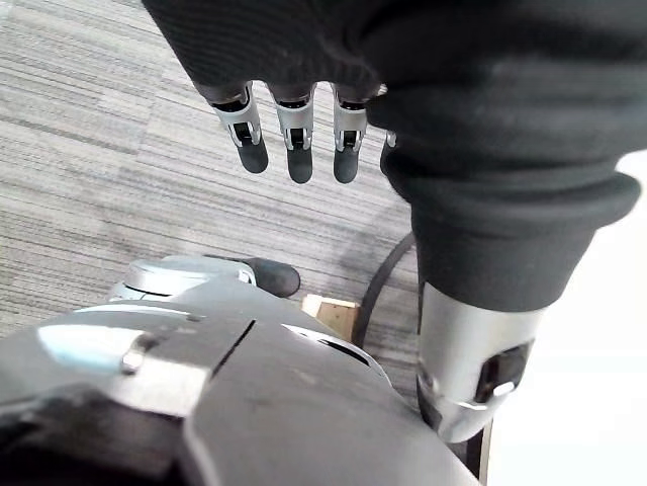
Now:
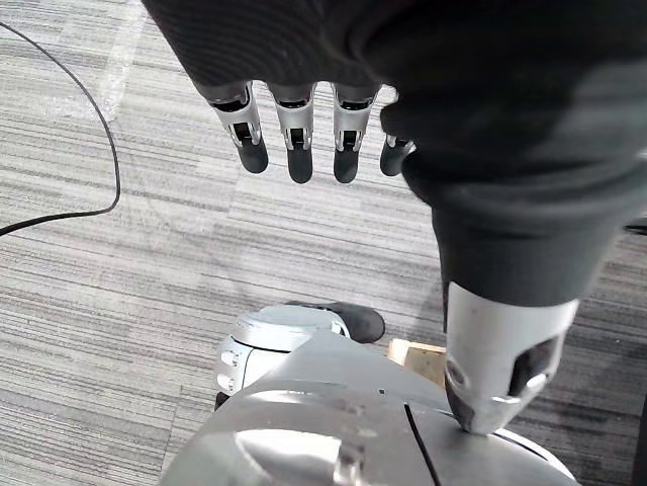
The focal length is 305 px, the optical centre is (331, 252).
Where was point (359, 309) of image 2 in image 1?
[276, 265]
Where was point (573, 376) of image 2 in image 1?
hidden
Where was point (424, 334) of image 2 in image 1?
[336, 290]
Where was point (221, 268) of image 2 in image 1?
[127, 216]
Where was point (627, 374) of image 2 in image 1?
hidden
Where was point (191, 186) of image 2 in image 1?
[92, 122]
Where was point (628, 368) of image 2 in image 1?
hidden
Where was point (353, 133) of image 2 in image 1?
on the gripper
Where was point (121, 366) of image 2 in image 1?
[5, 317]
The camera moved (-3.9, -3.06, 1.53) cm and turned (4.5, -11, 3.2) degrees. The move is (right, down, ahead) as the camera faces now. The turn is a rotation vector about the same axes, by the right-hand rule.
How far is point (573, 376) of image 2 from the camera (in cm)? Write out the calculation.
Same point in image 1: hidden, so can't triangulate
Depth ≈ 51.2 cm
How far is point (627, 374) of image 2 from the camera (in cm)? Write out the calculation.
Same point in image 1: hidden, so can't triangulate
Depth ≈ 50.9 cm
